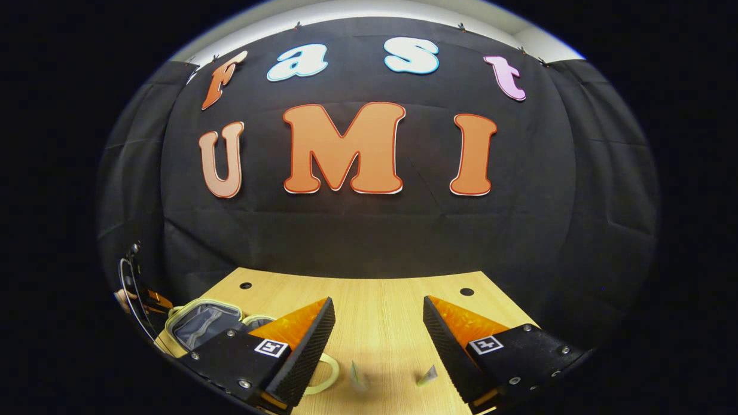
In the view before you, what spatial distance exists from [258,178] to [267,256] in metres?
0.33

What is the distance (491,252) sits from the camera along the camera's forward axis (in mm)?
637

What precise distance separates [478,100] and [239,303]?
43.57 inches

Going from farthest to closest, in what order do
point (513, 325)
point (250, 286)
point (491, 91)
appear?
point (250, 286) → point (491, 91) → point (513, 325)

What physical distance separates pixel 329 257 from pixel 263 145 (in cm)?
47.3

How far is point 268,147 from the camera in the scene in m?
0.50

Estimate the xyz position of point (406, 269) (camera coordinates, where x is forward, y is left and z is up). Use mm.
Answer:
(648, -137, -252)

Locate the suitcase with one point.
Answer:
(205, 321)

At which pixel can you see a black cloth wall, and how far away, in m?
(372, 234), 0.597 m

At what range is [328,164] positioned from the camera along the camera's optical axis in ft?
1.69

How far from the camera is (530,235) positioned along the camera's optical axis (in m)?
0.62

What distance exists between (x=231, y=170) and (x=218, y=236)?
315 millimetres

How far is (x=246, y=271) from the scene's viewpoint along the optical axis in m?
0.67

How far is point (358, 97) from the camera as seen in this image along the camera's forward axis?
461mm

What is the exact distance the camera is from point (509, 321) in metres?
0.35

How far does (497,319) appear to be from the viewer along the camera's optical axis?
0.38 m

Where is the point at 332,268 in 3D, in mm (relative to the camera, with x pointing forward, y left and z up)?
(647, 131, -248)

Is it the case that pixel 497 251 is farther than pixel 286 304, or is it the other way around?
pixel 497 251

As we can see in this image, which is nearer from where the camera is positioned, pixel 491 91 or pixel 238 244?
pixel 491 91
